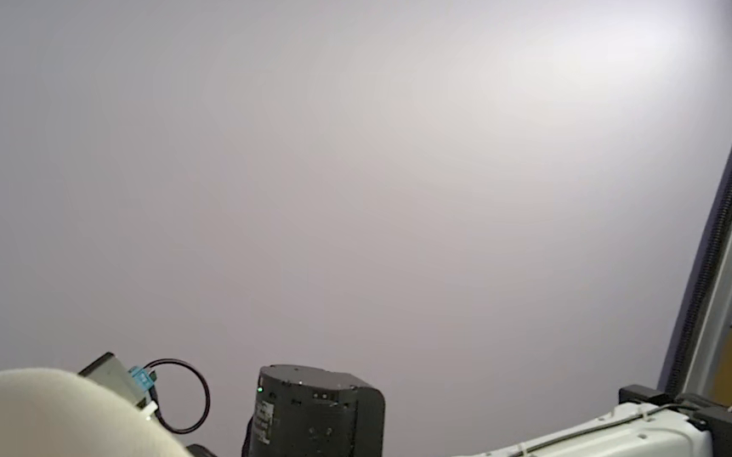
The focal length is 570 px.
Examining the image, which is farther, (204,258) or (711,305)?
(711,305)

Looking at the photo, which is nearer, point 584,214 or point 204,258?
point 204,258

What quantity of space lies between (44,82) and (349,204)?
1.159 feet

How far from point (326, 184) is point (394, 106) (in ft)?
0.35

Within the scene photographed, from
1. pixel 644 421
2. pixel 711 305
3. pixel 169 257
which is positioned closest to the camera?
pixel 644 421

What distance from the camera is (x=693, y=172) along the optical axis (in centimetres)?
71.6

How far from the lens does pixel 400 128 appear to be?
665 millimetres

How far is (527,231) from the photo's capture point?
683 millimetres

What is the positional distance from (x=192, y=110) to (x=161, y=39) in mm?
76

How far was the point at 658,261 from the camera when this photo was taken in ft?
2.31

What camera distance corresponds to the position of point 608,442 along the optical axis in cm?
38.1

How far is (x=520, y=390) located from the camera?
675mm

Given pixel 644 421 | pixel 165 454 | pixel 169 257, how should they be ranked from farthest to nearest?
pixel 169 257
pixel 644 421
pixel 165 454

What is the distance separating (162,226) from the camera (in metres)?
0.62

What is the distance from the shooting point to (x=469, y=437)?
2.178 ft

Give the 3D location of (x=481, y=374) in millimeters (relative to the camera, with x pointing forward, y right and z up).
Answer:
(669, 128, -161)

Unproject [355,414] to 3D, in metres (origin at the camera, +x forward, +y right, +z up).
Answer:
(0.305, -0.007, -0.096)

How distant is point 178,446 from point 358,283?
57.0 cm

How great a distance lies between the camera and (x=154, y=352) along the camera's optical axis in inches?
24.02

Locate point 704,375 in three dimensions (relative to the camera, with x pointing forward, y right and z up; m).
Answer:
(0.678, 0.366, -0.158)

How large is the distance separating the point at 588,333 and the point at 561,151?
0.19 metres

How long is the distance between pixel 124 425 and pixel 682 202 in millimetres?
738

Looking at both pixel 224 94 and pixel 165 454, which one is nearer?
pixel 165 454
